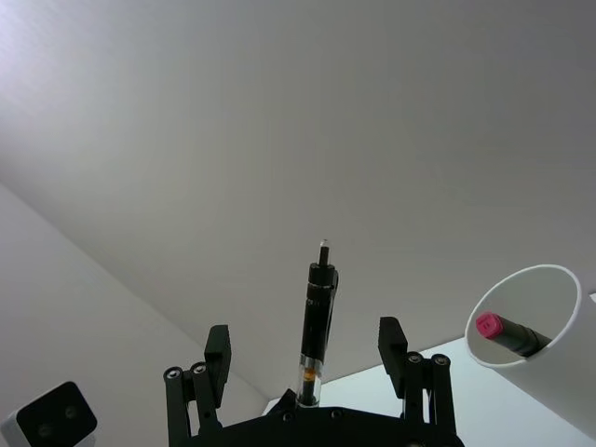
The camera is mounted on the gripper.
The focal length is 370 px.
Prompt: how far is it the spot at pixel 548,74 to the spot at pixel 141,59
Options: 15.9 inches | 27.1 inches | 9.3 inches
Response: 15.9 inches

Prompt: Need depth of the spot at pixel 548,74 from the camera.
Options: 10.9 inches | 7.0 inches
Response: 10.9 inches

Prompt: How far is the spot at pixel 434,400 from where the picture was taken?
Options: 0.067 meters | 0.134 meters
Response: 0.134 meters

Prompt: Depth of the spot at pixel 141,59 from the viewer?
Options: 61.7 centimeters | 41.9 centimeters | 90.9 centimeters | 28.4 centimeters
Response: 41.9 centimeters

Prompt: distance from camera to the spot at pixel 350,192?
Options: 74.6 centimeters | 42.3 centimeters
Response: 42.3 centimeters

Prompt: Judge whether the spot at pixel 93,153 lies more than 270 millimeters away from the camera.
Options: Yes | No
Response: Yes

